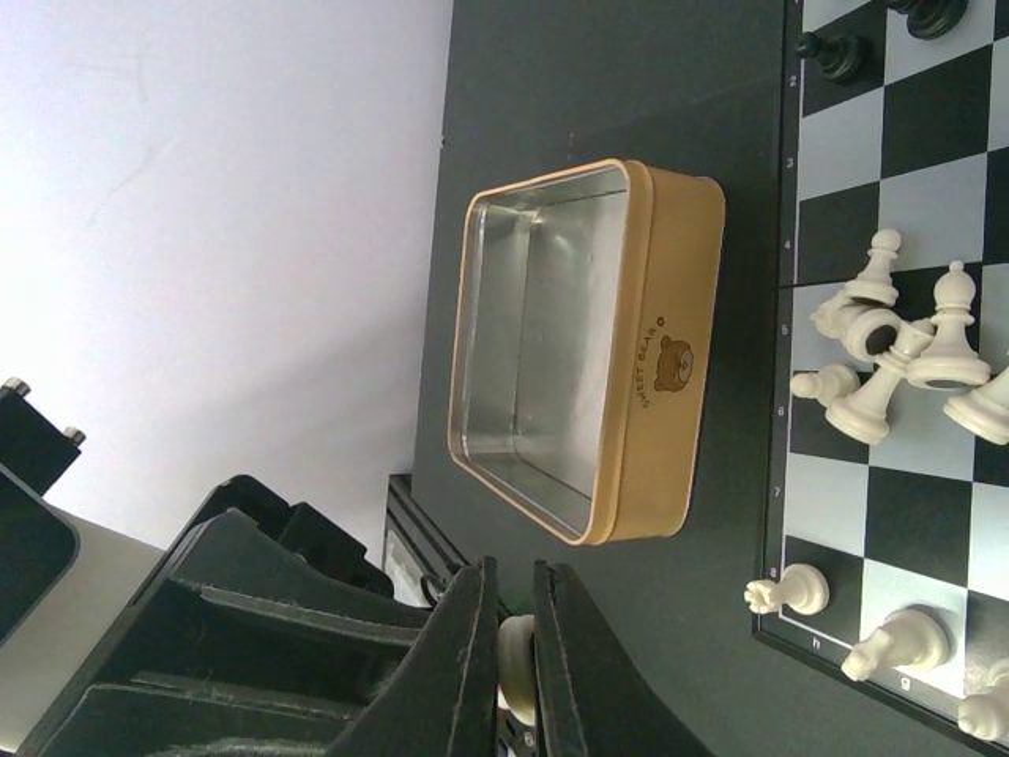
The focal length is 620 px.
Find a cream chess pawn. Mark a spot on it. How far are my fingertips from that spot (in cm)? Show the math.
Where the fingertips would meet: pixel (516, 595), depth ≈ 9.6 cm
Cream chess pawn: pixel (804, 590), depth ≈ 21.9 cm
Forward = object depth - fingertip depth = 21.9 - 9.6 = 12.3 cm
Right of the fingertips ≈ 10.7 cm
Down from the fingertips ≈ 4.2 cm
Total distance = √(forward² + right² + down²) = √(12.3² + 10.7² + 4.2²) = 16.8 cm
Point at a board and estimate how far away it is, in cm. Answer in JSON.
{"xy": [899, 149], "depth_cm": 19.9}
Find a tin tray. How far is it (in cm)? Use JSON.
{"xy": [590, 276], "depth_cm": 38.7}
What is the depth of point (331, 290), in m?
0.695
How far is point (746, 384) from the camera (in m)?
0.273
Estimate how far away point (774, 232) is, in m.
0.244
